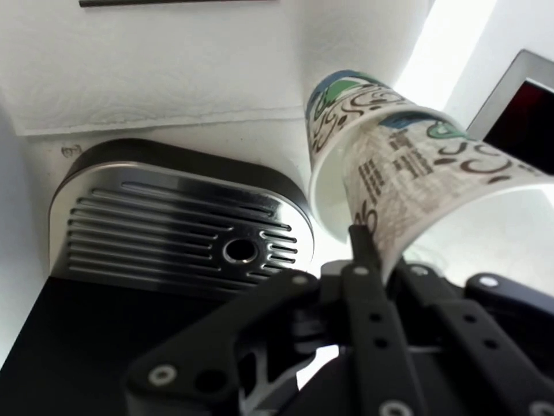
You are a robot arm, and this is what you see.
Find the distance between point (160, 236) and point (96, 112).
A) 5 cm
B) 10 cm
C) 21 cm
B) 10 cm
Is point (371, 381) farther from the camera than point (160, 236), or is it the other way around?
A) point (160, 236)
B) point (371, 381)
A) point (160, 236)
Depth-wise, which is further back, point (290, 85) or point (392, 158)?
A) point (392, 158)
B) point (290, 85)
B) point (290, 85)
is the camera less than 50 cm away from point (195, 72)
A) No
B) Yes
B) Yes
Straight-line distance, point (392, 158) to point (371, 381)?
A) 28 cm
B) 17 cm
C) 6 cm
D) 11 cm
D) 11 cm
